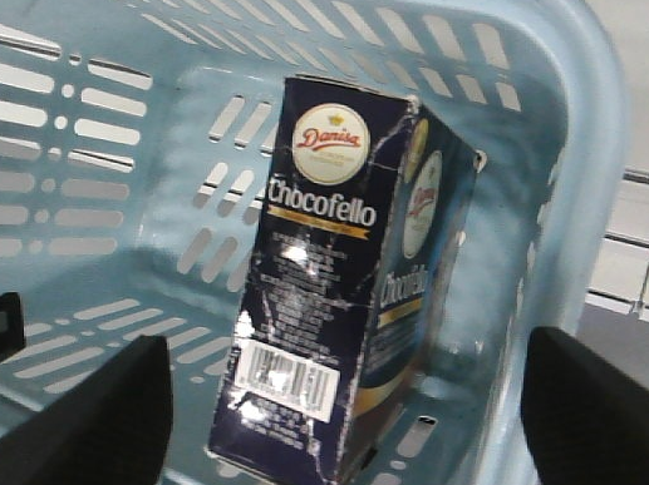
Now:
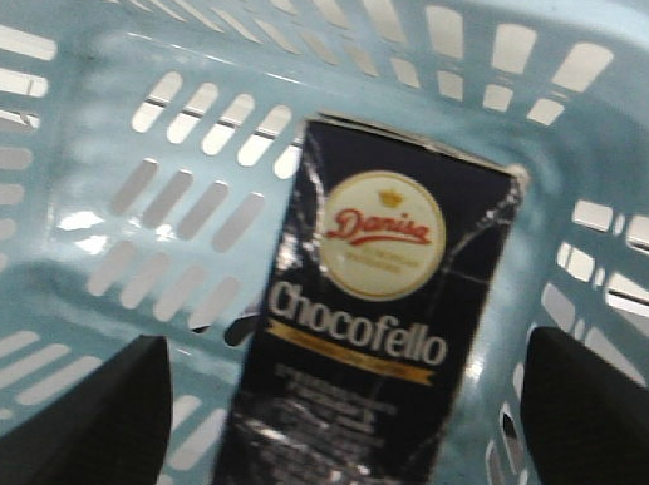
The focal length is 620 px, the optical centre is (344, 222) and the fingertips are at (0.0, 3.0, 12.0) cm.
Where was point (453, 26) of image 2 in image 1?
[401, 24]
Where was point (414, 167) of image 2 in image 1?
[350, 100]
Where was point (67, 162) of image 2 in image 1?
[161, 169]
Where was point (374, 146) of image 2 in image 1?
[327, 90]
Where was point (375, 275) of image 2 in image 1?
[328, 168]
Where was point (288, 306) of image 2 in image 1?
[278, 194]
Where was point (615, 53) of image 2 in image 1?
[496, 28]
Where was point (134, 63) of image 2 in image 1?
[210, 90]
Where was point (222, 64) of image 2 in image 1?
[274, 85]
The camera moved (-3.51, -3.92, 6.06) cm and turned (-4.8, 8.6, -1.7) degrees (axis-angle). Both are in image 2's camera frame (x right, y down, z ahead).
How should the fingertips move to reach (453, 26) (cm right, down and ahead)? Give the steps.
Match in image 1: (401, 24)
Lens distortion: small
Without the rotation = (401, 24) rotated by (4.8, -8.6, 1.7) degrees = (315, -34)
Parallax in x = 315 - 453 = -138 px
Pixels from centre = 315 - 344 = -29 px
Depth = (focal length · move right - pixels from centre · move ahead) / parallax = (620 · (-3.51) - (-29) · 6.06) / (-138) = (-2176.2 - (-175.74)) / (-138) = -2000.46 / (-138) = 14.5 cm
Right of the camera = (x - centre x) · depth / focal length = (453 - 344) · 14.5 / 620 = 2.5 cm
Down from the camera = (y - centre y) · depth / focal length = (26 - 222) · 14.5 / 620 = -4.6 cm
From the fingertips = (right, down, depth) - fingertips = (2.5, -4.6, 14.5) - (0.0, 3.0, 12.0) = (2.5, -7.6, 2.5) cm
If I closed now, would that point be between the fingertips? no
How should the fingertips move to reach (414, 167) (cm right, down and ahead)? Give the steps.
Match in image 1: (350, 100)
Lens distortion: small
Without the rotation = (350, 100) rotated by (4.8, -8.6, 1.7) degrees = (260, 42)
Parallax in x = 260 - 414 = -154 px
Pixels from centre = 260 - 344 = -84 px
Depth = (focal length · move right - pixels from centre · move ahead) / parallax = (620 · (-3.51) - (-84) · 6.06) / (-154) = (-2176.2 - (-509.04)) / (-154) = -1667.16 / (-154) = 10.8 cm
Right of the camera = (x - centre x) · depth / focal length = (414 - 344) · 10.8 / 620 = 1.2 cm
Down from the camera = (y - centre y) · depth / focal length = (167 - 222) · 10.8 / 620 = -1.0 cm
From the fingertips = (right, down, depth) - fingertips = (1.2, -1.0, 10.8) - (0.0, 3.0, 12.0) = (1.2, -4.0, -1.2) cm
If I closed now, would that point be between the fingertips? no
